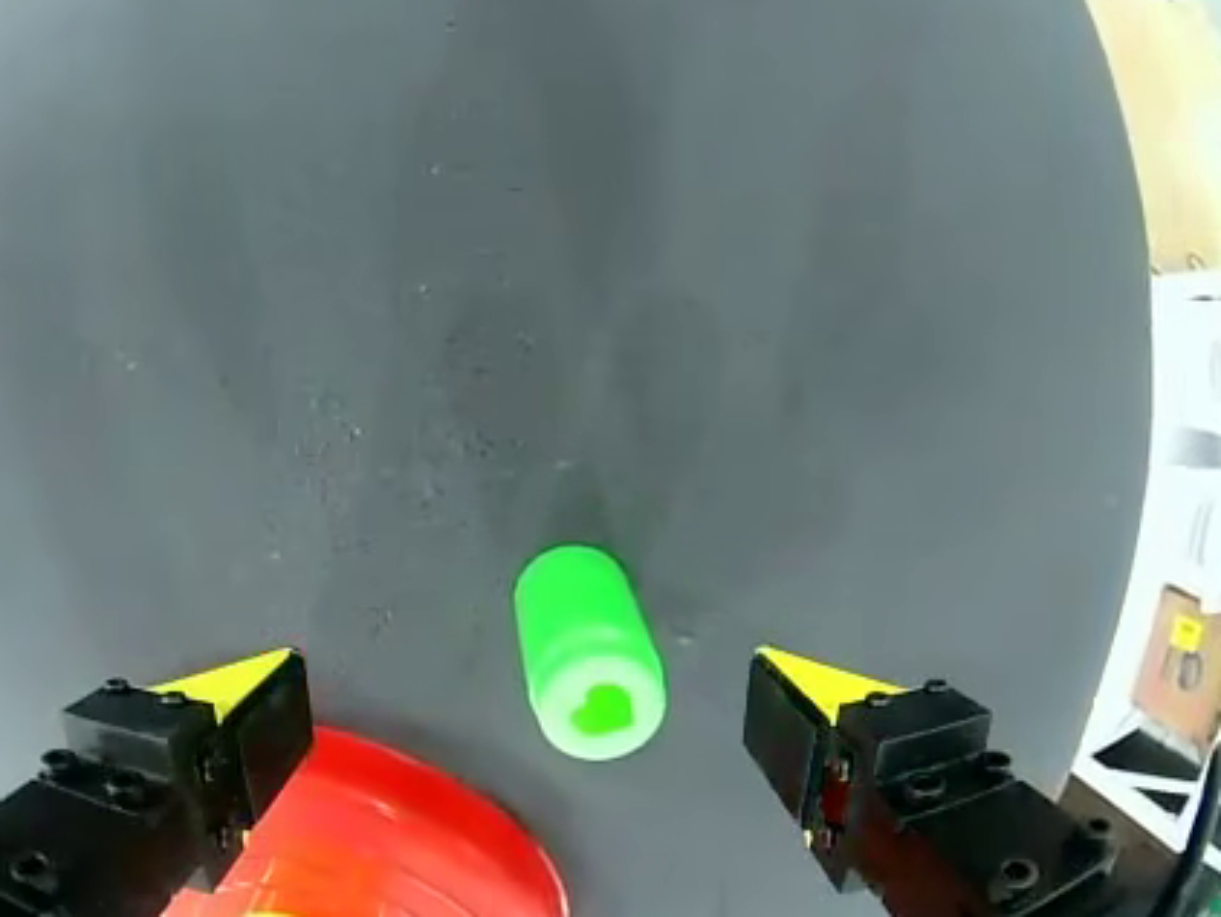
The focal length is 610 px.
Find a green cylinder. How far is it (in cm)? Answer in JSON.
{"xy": [588, 652], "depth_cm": 9.8}
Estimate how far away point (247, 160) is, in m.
0.130
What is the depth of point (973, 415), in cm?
14.5
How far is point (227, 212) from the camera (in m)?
0.132
